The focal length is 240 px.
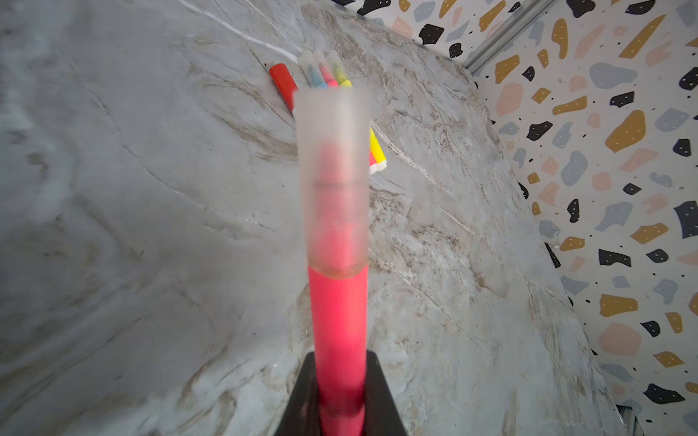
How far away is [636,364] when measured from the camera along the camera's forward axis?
0.452 m

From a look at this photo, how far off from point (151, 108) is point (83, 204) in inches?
2.81

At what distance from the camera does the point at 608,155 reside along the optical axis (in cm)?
44.6

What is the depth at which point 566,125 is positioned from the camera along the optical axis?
0.483 metres

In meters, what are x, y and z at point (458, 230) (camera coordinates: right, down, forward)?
(0.147, 0.002, 0.321)

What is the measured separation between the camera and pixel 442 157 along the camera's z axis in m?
0.358

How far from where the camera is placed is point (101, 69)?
15.4 cm

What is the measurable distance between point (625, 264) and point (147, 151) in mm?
706

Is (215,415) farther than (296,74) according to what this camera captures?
No

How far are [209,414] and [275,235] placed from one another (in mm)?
104

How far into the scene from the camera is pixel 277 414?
0.493 ft

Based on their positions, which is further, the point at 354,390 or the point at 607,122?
the point at 607,122

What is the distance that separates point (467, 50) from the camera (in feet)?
1.795

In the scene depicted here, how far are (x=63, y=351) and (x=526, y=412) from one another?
16.12 inches

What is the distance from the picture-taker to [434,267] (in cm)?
27.2

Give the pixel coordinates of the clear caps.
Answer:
[323, 63]

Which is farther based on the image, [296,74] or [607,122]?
[607,122]

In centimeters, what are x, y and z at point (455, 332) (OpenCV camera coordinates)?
(11.6, 10.2, 25.9)
